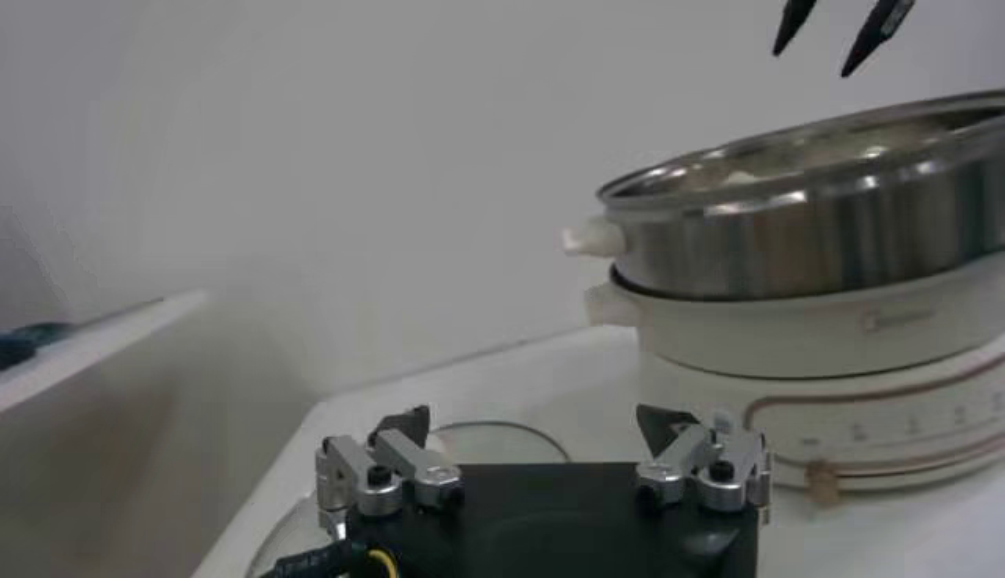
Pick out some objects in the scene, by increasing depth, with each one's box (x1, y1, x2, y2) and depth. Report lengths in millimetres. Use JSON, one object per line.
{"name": "stainless steel steamer pot", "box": [598, 91, 1005, 300], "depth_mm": 268}
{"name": "white electric cooker", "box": [586, 254, 1005, 490], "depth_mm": 302}
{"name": "dark blue cloth", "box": [0, 324, 72, 371], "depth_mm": 454}

